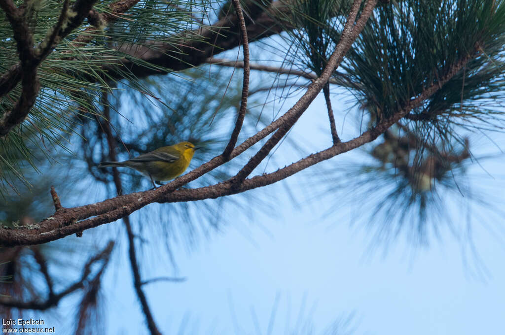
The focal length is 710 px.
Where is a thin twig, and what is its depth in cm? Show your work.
Location: (331, 113)
Edge pixels: (324, 83), (336, 144)
Span in the image = √((336 − 324)² + (144 − 83)²) = 62 px
True span ≈ 6.3 cm
Depth = focal length × true span / span in the image = 710 × 6.3 / 62 = 72.1 cm
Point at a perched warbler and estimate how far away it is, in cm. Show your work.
Location: (160, 162)
Edge pixels: (99, 167), (192, 157)
Span in the image = √((192 − 99)² + (167 − 157)²) = 94 px
True span ≈ 12.5 cm
Depth = focal length × true span / span in the image = 710 × 12.5 / 94 = 94.4 cm
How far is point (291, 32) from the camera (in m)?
0.786
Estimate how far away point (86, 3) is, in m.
0.514
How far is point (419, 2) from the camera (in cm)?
77.1
